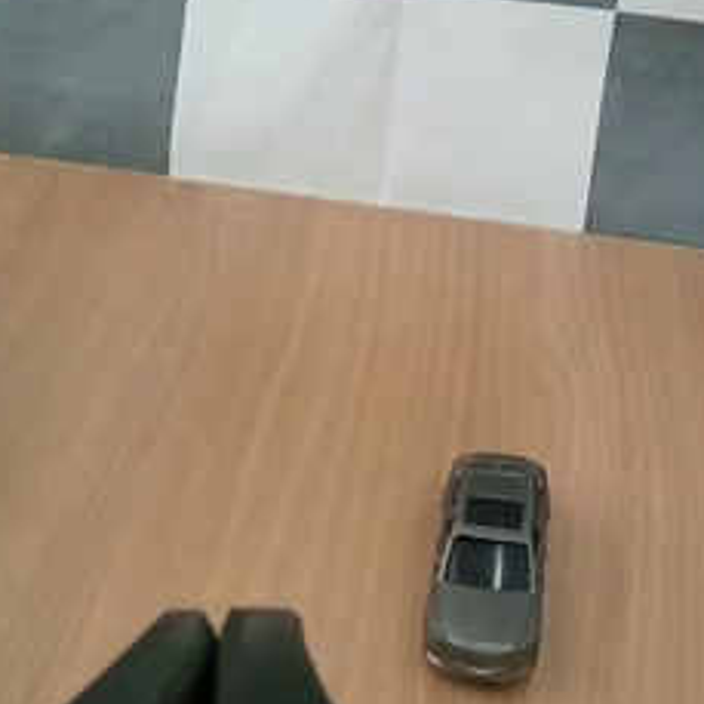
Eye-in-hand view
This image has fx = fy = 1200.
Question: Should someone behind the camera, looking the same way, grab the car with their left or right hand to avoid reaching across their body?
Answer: Right

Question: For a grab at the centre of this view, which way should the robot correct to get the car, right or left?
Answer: Right

